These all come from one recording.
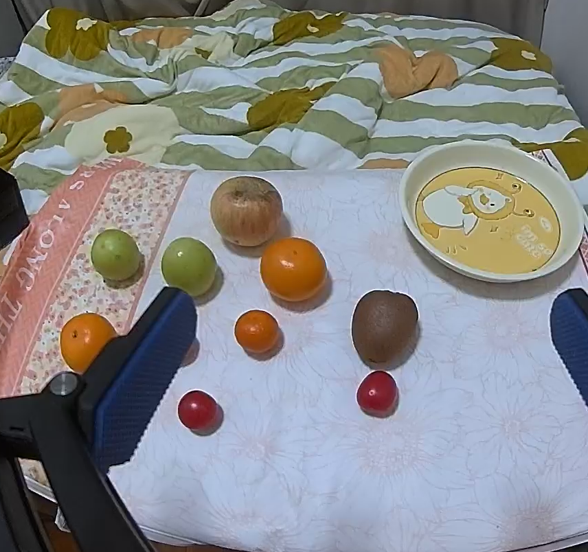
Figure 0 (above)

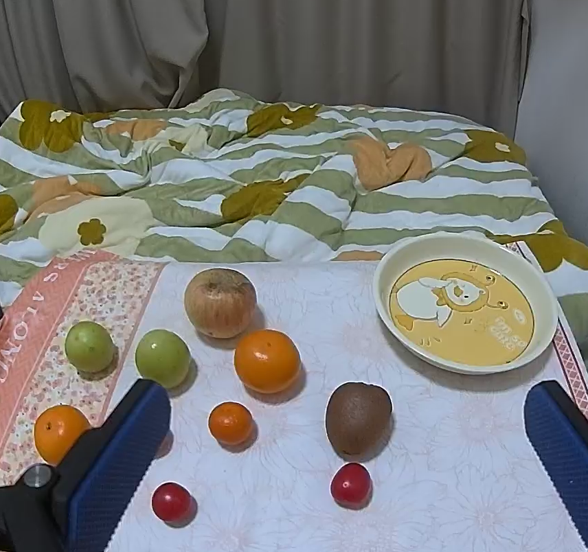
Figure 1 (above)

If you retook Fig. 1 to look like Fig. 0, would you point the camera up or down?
down
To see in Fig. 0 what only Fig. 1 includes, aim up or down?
up
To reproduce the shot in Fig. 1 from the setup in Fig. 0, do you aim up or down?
up
